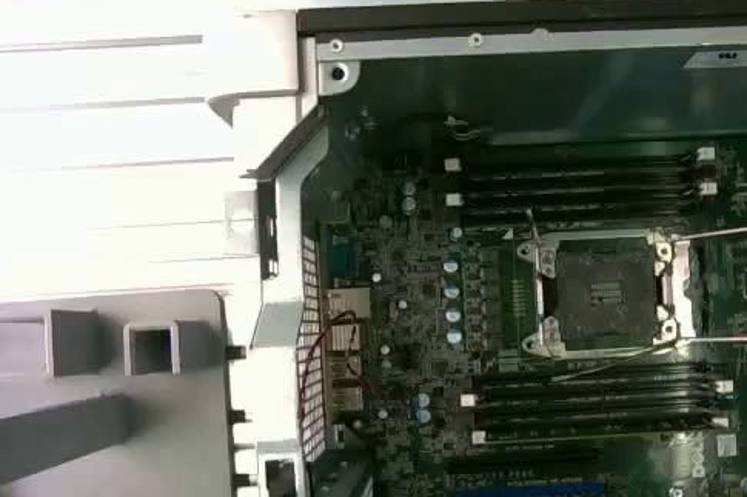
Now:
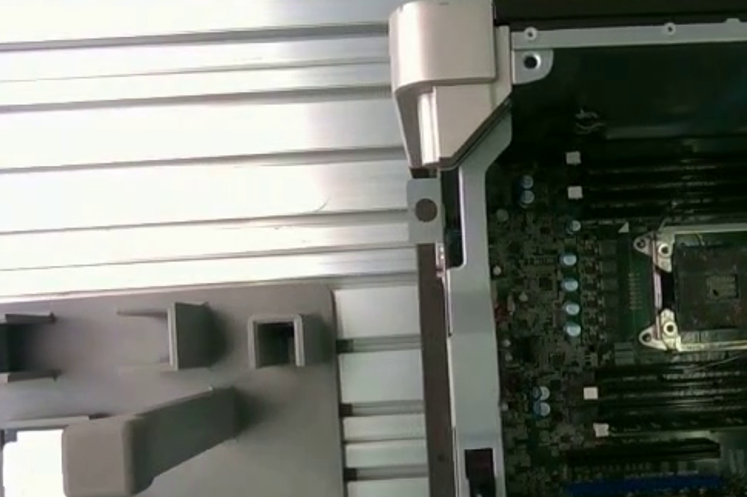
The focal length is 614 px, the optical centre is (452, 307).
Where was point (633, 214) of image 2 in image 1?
[518, 220]
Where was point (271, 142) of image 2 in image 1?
[162, 149]
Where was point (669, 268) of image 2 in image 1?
[552, 275]
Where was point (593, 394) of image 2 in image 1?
[470, 401]
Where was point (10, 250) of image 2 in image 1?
out of view
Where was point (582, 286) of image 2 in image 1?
[466, 293]
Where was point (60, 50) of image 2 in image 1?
out of view
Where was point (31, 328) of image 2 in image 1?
out of view
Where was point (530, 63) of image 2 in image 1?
[337, 75]
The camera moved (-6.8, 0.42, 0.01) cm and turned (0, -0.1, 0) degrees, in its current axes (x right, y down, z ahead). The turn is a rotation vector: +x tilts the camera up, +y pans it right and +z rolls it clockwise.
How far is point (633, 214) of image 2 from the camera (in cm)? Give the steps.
Same point in image 1: (518, 220)
Lens distortion: small
Corrected for the turn = (518, 220) rotated by (0, 0.1, 0) degrees = (519, 220)
Parallax in x = 519 − 633 = -114 px
Pixels from centre = 519 − 452 = 67 px
Depth = (focal length × move right − pixels from centre × move ahead) / parallax = (614 × (-6.8) − 67 × 0.01) / (-114) = (-4175.2 − 0.67) / (-114) = -4175.87 / (-114) = 36.6 cm
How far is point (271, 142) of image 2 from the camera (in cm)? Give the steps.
Same point in image 1: (162, 149)
Lens distortion: small
Corrected for the turn = (162, 149) rotated by (0, 0.1, 0) degrees = (163, 149)
Parallax in x = 163 − 271 = -108 px
Pixels from centre = 163 − 452 = -289 px
Depth = (focal length × move right − pixels from centre × move ahead) / parallax = (614 × (-6.8) − (-289) × 0.01) / (-108) = (-4175.2 − (-2.89)) / (-108) = -4172.31 / (-108) = 38.6 cm
